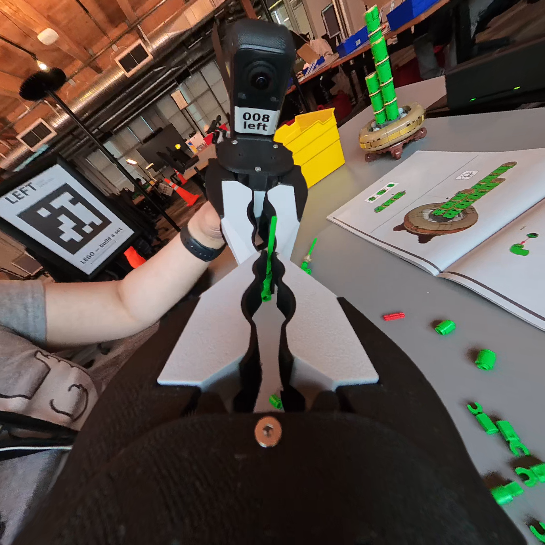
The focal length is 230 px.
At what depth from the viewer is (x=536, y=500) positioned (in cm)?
10.3

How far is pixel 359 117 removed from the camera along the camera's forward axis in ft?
2.11

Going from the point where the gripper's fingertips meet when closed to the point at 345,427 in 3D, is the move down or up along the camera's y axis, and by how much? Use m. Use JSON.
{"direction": "down", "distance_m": 0.048}

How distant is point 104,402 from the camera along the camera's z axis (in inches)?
2.34

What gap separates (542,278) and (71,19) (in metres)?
6.92

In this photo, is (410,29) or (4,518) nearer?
(4,518)

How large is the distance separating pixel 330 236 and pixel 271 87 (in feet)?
0.64

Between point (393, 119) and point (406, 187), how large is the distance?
133 millimetres

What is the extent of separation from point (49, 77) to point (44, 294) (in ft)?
9.30

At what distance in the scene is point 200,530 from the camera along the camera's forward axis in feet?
0.12

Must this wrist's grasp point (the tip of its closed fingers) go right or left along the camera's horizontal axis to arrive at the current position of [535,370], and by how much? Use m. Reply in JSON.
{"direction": "right", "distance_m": 0.152}

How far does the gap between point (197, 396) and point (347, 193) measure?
392 millimetres

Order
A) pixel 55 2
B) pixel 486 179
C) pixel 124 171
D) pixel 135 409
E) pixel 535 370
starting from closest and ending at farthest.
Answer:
1. pixel 135 409
2. pixel 535 370
3. pixel 486 179
4. pixel 124 171
5. pixel 55 2

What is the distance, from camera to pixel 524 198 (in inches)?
7.95

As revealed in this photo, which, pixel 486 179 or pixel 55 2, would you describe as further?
pixel 55 2

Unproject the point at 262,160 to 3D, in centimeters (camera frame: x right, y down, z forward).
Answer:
(-0.9, -10.3, 21.2)

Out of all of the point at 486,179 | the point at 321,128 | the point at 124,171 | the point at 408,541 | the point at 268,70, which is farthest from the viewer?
the point at 124,171

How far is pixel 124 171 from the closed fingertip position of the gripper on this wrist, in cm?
281.6

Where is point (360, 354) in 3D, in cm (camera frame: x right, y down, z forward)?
(2.8, 2.6, 7.1)

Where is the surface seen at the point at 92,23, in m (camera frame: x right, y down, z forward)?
(-3.429, -4.757, 4.367)

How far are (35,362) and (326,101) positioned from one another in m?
4.17

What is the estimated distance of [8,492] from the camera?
18.7cm

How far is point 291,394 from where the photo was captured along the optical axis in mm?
195

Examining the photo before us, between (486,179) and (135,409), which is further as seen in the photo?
(486,179)

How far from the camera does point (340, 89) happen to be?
361.3 cm

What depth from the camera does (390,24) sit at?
5.305ft

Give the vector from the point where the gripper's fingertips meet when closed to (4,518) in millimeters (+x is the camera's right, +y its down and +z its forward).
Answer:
(-205, 202, 23)
